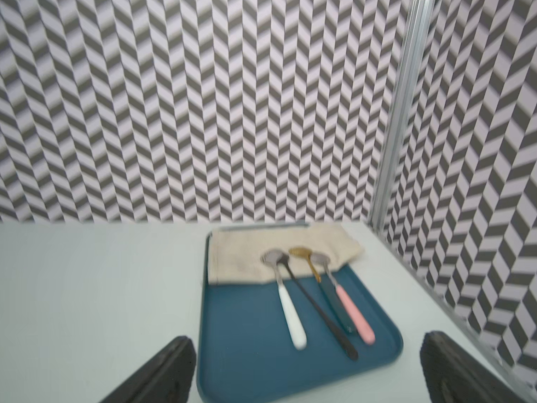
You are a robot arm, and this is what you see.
### Need the left-right offset of the blue tray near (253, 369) wrt the fingertips. Roughly is fine.
Left: 4 cm.

### In camera terms, does the TCP go up or down to point at the blue tray?
Down.

### Forward gap along the gripper's pointing direction between gripper tips and the blue tray? Roughly is fine.
8 cm.

